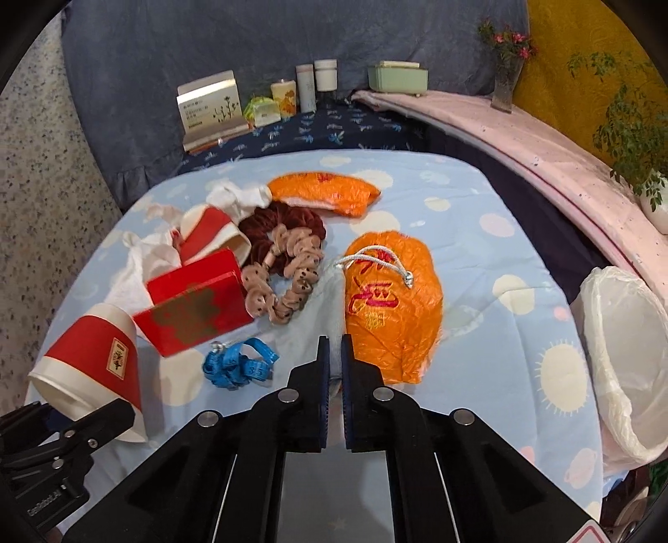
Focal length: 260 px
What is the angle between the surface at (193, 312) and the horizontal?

83°

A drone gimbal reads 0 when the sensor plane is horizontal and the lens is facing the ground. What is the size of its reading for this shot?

43°

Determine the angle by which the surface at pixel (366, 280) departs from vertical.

80°

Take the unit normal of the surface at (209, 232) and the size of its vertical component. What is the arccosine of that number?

24°

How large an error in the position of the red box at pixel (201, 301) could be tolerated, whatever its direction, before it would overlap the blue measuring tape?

3 centimeters

